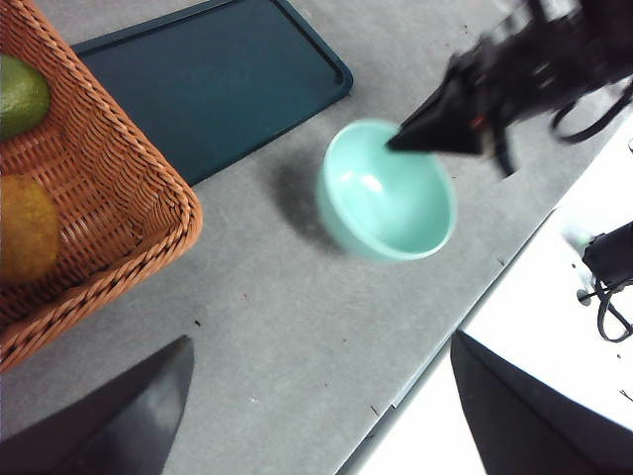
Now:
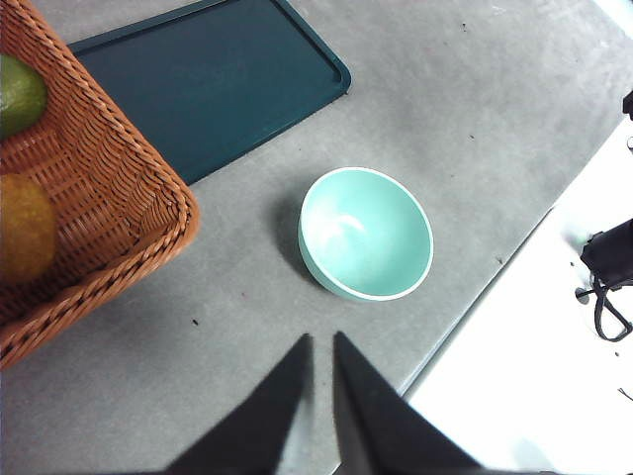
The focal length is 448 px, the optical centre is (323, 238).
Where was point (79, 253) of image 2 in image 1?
[82, 254]
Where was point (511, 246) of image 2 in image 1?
[513, 248]
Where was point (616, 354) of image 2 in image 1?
[618, 356]
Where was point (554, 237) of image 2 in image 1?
[555, 238]
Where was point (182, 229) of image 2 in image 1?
[185, 230]
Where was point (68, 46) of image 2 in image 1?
[72, 47]
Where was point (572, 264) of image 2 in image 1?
[573, 266]
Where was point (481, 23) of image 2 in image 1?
[482, 24]
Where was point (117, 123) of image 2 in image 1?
[120, 124]
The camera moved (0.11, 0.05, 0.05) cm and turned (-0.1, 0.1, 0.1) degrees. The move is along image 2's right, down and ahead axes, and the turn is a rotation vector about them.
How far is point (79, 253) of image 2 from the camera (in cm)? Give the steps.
In image 1: (82, 254)
Lens distortion: small
With the camera's turn undone = (82, 254) rotated by (0.1, -0.1, -0.1) degrees = (81, 254)
Disparity in x = 81 - 79 = 2 px, too small to triangulate
Depth by eye ≈ 32.7 cm
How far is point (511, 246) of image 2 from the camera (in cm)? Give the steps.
In image 1: (513, 248)
Lens distortion: small
With the camera's turn undone = (513, 248) rotated by (0.1, -0.1, -0.1) degrees = (512, 247)
Disparity in x = 512 - 511 = 1 px, too small to triangulate
Depth by eye ≈ 49.8 cm
